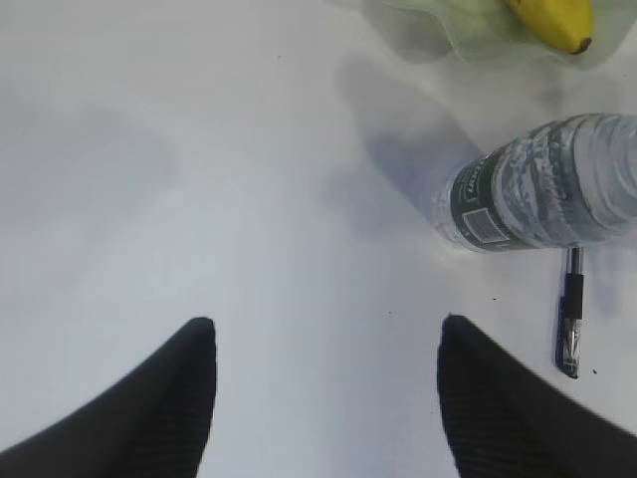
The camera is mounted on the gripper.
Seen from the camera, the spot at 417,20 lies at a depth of 338 millimeters.
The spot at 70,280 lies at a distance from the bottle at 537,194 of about 258 millimeters.
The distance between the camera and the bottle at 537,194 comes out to 218 millimeters.
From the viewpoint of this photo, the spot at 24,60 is 299 millimeters away.
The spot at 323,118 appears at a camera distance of 322 millimeters.
